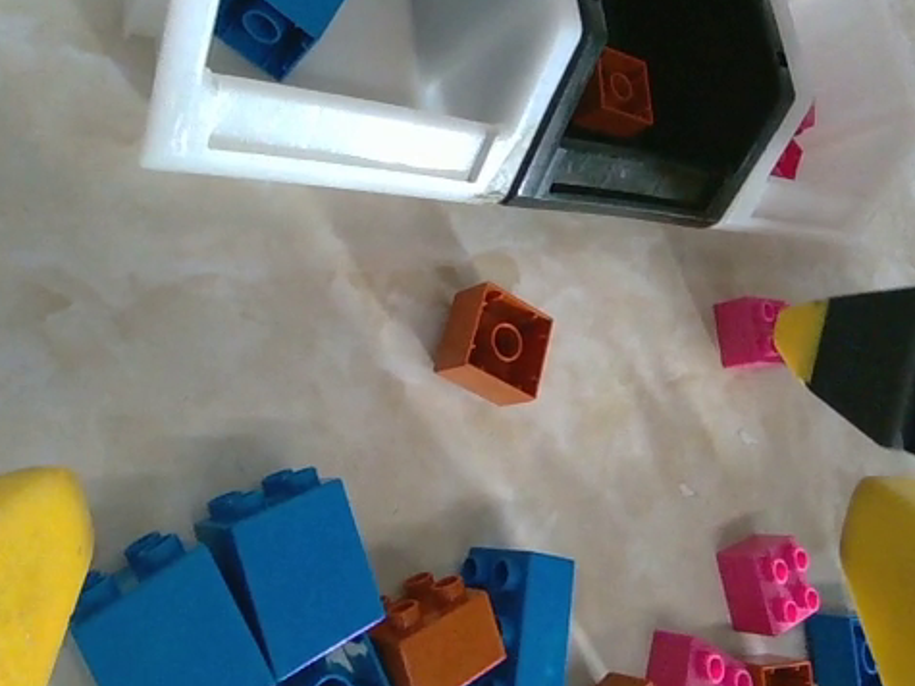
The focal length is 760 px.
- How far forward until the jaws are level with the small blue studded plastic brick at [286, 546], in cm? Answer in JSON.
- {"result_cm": 6.6}
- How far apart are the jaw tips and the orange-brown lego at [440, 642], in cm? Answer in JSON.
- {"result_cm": 13.5}
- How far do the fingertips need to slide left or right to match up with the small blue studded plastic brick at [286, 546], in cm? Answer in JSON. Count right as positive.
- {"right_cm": -4.5}
